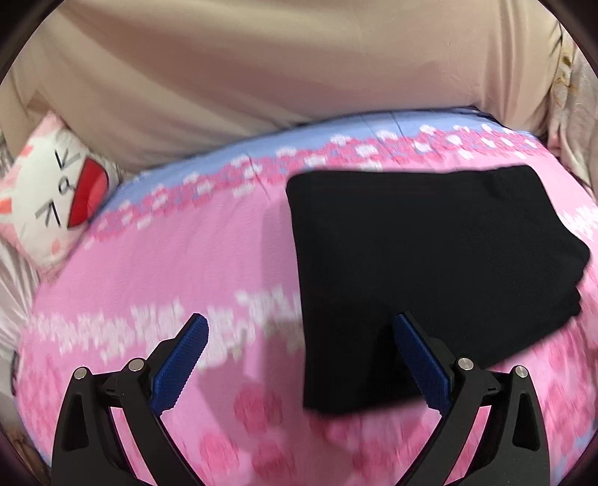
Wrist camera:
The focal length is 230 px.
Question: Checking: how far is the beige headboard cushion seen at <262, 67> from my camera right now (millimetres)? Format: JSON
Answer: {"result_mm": 284}

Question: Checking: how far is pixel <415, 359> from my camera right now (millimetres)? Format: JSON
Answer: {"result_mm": 80}

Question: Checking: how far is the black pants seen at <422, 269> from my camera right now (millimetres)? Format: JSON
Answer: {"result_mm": 132}

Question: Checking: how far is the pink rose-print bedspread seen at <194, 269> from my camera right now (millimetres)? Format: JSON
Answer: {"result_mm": 235}

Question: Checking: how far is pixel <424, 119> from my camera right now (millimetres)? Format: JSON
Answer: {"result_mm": 390}

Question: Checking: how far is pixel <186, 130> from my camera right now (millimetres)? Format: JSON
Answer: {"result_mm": 395}

